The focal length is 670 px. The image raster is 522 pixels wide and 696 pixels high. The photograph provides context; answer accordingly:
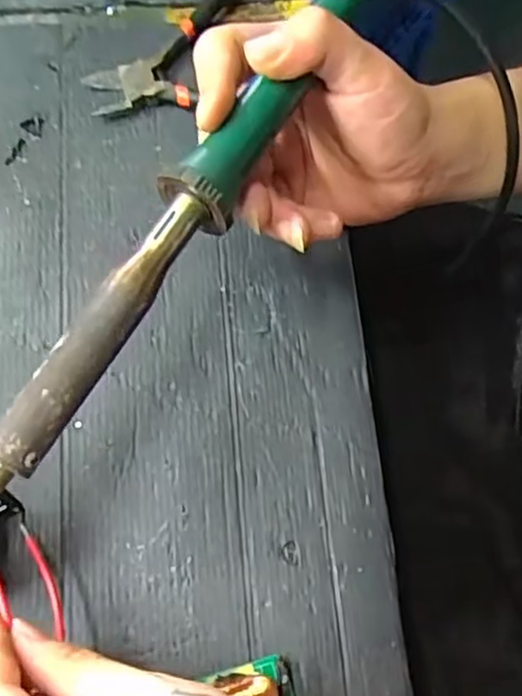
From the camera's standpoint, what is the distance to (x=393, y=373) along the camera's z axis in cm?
47.7

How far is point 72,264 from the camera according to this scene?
34.9 cm

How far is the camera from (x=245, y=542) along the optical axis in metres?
0.297

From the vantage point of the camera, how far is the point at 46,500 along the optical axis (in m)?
0.303

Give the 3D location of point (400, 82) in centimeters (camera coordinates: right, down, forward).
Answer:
(5.9, -11.2, 29.0)

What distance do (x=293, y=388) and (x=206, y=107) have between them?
130 mm

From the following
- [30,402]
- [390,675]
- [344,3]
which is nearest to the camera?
[30,402]

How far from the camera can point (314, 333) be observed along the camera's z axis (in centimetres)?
33.1

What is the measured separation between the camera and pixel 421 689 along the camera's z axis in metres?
0.425

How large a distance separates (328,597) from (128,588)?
0.289 feet

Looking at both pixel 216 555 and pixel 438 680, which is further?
pixel 438 680

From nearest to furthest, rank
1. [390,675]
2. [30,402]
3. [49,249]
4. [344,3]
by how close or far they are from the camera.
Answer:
[30,402]
[390,675]
[344,3]
[49,249]

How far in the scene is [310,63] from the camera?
0.269m

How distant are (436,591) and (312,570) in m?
0.186

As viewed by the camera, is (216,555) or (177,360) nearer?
(216,555)

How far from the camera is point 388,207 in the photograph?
33.7cm

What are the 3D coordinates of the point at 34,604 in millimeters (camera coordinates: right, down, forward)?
(-100, 114, 293)

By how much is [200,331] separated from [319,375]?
0.205ft

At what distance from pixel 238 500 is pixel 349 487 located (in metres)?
0.052

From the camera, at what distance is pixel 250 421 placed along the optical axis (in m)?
0.317

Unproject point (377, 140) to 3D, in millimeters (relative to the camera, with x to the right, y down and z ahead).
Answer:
(51, -90, 296)

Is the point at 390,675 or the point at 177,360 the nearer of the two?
the point at 390,675

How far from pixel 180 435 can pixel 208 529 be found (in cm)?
4.5
